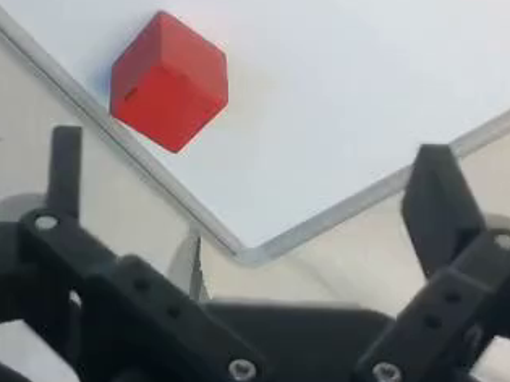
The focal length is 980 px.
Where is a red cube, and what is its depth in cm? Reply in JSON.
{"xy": [169, 86], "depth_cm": 54.2}
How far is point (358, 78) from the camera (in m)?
0.607
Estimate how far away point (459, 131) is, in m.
0.637
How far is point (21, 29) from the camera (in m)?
0.583
